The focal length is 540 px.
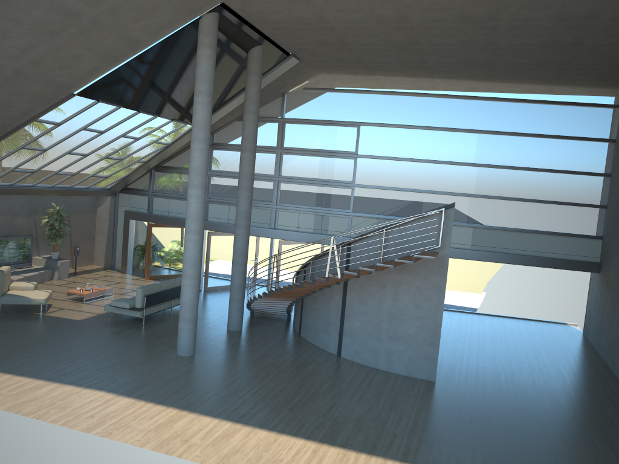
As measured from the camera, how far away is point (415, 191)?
52.3ft

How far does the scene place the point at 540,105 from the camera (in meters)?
15.3

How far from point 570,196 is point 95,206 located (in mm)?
16355

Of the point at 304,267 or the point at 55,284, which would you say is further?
the point at 55,284

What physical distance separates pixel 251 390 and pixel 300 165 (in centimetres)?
872

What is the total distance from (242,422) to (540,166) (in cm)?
1160

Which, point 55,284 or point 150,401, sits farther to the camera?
point 55,284

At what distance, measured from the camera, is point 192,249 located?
428 inches

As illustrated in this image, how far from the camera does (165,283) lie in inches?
545

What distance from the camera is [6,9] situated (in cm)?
823

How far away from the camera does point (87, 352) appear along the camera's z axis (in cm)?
1077

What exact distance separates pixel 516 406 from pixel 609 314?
17.8 ft

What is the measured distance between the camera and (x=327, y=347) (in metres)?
12.2

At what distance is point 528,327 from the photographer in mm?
16382

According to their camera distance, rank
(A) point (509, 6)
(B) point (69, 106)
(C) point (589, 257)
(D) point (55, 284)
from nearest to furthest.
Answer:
1. (A) point (509, 6)
2. (B) point (69, 106)
3. (C) point (589, 257)
4. (D) point (55, 284)

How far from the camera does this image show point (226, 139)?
17.5 meters

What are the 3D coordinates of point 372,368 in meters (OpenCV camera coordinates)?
(1.33, 2.89, 11.30)

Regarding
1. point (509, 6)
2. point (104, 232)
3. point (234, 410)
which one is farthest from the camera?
point (104, 232)

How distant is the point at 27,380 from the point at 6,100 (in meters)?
5.59

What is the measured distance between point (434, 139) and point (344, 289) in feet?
20.9

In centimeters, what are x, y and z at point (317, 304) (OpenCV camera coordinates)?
(19, 171, 1256)

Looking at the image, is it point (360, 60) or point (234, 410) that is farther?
point (360, 60)

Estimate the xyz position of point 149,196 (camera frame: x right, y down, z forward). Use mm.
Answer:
(-5676, -1251, 18957)
